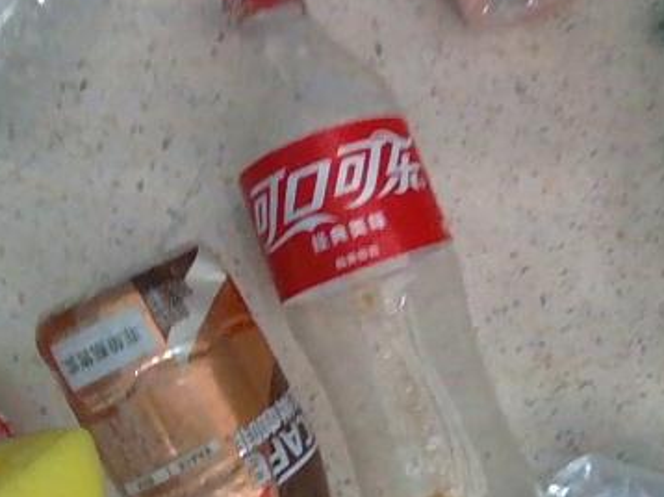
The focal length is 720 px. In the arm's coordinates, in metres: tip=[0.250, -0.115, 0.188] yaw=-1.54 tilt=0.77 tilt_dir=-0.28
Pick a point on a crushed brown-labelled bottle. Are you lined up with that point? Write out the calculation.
Crushed brown-labelled bottle: at (212, 449)
Spot straight below the gripper: (295, 426)
Gap right in the picture: about -0.024 m
Gap up in the picture: about -0.005 m
Picture right, in the arm's axes = (cos(yaw), sin(yaw)) = (cos(-1.54), sin(-1.54)) = (0.031, -1.000)
Picture up, in the arm's axes = (-sin(yaw), cos(yaw)) = (1.000, 0.031)
Move = gap right * picture right + gap up * picture up = -0.024 * (0.031, -1.000) + (-0.005) * (1.000, 0.031) = (-0.006, 0.024) m
Goal = tip + move = (0.250, -0.115) + (-0.006, 0.024) = (0.244, -0.091) m
Distance to move = sqrt((-0.006)^2 + 0.024^2) = 0.025 m
Lined up (within 0.02 m)? 0.025 >= 0.02, so no
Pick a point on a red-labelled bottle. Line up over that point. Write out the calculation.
Red-labelled bottle: at (351, 227)
Spot straight below the gripper: (295, 426)
Gap right in the picture: about 0.013 m
Gap up in the picture: about 0.060 m
Picture right, in the arm's axes = (cos(yaw), sin(yaw)) = (cos(-1.54), sin(-1.54)) = (0.031, -1.000)
Picture up, in the arm's axes = (-sin(yaw), cos(yaw)) = (1.000, 0.031)
Move = gap right * picture right + gap up * picture up = 0.013 * (0.031, -1.000) + 0.060 * (1.000, 0.031) = (0.060, -0.011) m
Goal = tip + move = (0.250, -0.115) + (0.060, -0.011) = (0.310, -0.126) m
Distance to move = sqrt(0.060^2 + (-0.011)^2) = 0.061 m
Lined up already (within 0.02 m)? 0.061 >= 0.02, so no
